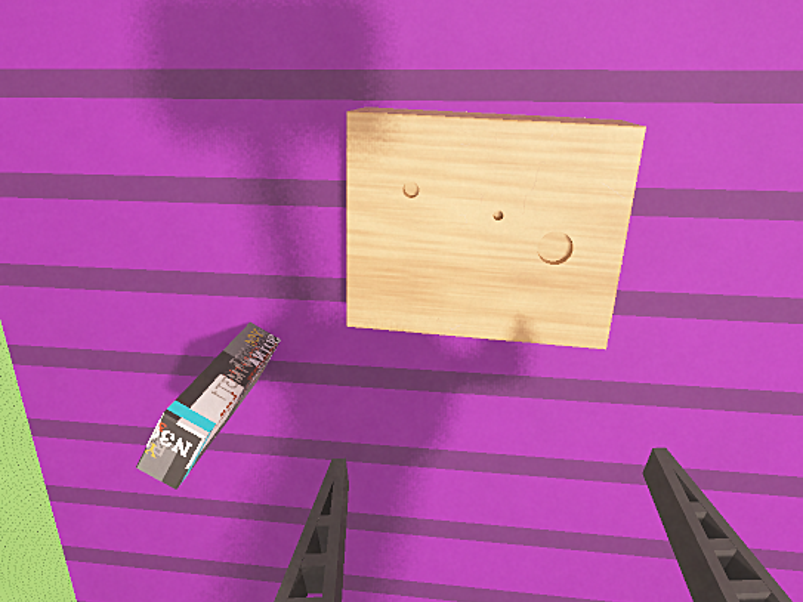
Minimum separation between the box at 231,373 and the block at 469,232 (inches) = 2.1 inches
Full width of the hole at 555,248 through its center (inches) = 0.5 inches
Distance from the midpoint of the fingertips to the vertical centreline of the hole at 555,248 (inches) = 1.3 inches
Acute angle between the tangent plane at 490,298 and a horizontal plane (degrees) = 0°
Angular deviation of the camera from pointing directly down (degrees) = 23°
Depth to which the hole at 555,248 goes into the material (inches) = 0.2 inches
